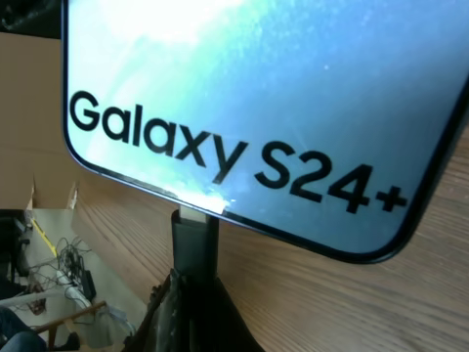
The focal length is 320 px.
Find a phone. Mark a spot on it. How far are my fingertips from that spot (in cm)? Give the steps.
Where the fingertips would meet: at (201, 291), depth ≈ 9.5 cm
Phone: at (264, 88), depth ≈ 5.2 cm
Forward = object depth - fingertip depth = 5.2 - 9.5 = -4.3 cm
Right of the fingertips ≈ 1.0 cm
Down from the fingertips ≈ -4.9 cm
Total distance = sqrt(forward^2 + right^2 + down^2) = sqrt((-4.3)^2 + 1.0^2 + (-4.9)^2) = 6.6 cm
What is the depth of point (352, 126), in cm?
4.9
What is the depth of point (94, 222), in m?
0.769
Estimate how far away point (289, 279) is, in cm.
40.7
